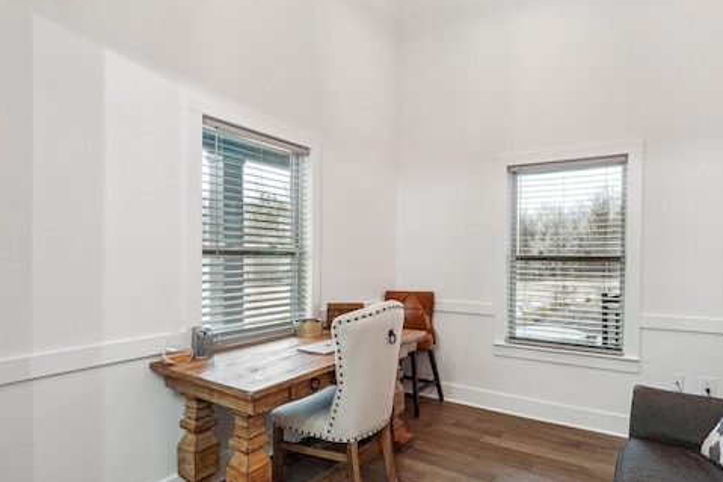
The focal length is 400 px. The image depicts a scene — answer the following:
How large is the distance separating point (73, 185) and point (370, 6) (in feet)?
9.60

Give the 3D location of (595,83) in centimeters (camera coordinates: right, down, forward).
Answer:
(183, -122, 294)

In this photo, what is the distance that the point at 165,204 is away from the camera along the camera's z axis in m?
2.19

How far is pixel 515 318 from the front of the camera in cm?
333

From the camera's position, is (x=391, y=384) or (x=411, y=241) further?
(x=411, y=241)

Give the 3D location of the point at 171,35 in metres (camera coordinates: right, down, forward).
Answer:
(-0.99, -1.08, 2.21)

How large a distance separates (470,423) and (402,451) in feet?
2.34

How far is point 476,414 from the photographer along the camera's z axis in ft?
10.6

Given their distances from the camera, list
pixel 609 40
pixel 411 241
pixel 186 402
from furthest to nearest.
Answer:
pixel 411 241, pixel 609 40, pixel 186 402

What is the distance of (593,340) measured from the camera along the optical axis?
9.76 ft

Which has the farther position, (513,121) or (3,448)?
(513,121)

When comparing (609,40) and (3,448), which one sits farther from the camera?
(609,40)

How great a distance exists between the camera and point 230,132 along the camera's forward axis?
2520 millimetres

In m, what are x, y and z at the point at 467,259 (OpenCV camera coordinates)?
(0.98, 0.17, 3.54)

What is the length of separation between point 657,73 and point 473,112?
1394mm

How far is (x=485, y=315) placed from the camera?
11.2 ft

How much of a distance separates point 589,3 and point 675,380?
2.90 metres

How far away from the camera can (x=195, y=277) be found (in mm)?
2289

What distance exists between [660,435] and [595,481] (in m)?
0.68

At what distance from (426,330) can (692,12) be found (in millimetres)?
3082

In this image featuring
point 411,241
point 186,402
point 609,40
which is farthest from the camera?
point 411,241

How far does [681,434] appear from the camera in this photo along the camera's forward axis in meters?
1.69

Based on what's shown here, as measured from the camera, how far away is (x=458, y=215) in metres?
3.61
